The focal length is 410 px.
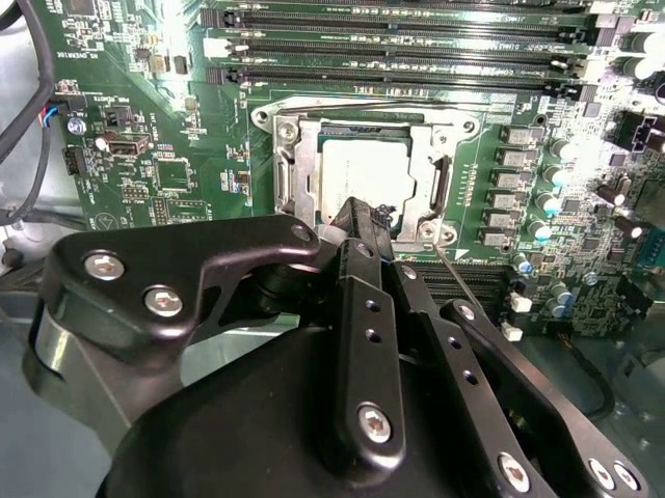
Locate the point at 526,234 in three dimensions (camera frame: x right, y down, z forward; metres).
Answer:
(0.101, -0.006, 0.212)

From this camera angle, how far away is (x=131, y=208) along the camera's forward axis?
211 mm

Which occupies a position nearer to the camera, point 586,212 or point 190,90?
point 190,90

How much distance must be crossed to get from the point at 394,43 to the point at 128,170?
0.138 meters

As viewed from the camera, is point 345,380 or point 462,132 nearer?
point 345,380

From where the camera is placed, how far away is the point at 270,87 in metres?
0.181

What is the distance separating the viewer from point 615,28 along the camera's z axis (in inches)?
5.96

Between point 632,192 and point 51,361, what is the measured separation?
23.9cm

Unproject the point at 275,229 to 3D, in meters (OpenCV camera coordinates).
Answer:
(-0.015, -0.005, 0.108)

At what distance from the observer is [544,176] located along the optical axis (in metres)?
0.196

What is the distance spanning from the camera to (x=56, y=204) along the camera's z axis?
0.228 m

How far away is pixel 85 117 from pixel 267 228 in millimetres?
140

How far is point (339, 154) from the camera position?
7.36 inches

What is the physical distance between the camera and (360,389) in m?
0.070

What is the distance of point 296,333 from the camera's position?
0.284 ft

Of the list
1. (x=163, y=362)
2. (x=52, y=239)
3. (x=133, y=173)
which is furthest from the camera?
(x=52, y=239)

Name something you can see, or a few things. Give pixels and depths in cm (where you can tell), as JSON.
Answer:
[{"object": "thin wire lever", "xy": [457, 276]}, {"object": "cover", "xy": [296, 165], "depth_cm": 19.0}, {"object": "cpu", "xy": [360, 171], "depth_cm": 19.0}]

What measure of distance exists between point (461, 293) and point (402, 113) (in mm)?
104
